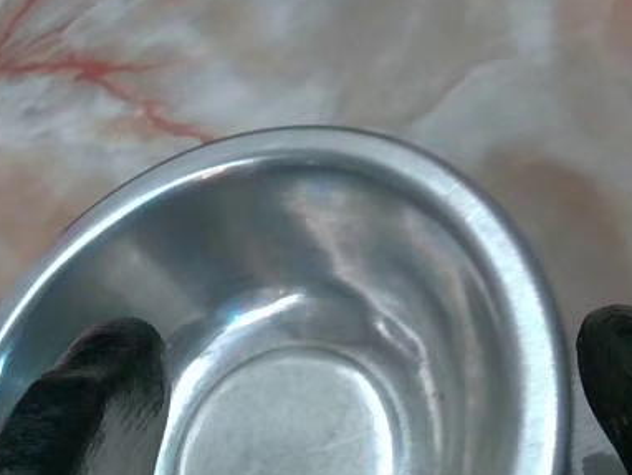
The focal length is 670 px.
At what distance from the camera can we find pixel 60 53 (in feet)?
1.015

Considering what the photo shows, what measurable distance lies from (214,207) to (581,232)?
0.084m

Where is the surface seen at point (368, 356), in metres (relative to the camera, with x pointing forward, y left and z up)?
(0.144, -0.011, -0.026)

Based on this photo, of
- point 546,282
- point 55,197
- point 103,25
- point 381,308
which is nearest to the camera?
point 546,282

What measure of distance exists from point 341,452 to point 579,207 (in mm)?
80

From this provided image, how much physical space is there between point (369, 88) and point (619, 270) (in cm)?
9.9

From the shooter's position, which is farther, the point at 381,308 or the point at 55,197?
the point at 55,197

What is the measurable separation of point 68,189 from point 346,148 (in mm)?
140

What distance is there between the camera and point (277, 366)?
0.509 feet

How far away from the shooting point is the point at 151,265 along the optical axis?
154mm

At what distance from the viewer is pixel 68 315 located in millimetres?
149

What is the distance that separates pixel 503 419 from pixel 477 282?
0.080 ft

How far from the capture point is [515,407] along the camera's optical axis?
9.8 centimetres

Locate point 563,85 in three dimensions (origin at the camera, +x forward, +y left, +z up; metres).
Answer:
(0.185, -0.067, 0.041)

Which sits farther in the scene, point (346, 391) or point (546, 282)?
point (346, 391)

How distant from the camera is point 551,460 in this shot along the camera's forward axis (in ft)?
0.300

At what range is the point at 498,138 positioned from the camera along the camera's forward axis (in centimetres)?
18.1

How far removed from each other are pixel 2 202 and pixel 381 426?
0.186 meters

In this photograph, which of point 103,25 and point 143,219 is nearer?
point 143,219

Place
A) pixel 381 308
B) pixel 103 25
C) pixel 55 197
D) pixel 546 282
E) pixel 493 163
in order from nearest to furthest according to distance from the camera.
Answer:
pixel 546 282 → pixel 381 308 → pixel 493 163 → pixel 55 197 → pixel 103 25

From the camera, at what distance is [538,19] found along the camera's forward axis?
0.205 m

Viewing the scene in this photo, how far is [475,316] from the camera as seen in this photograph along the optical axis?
0.115 m

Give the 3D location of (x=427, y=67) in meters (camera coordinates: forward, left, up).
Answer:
(0.210, -0.034, 0.052)
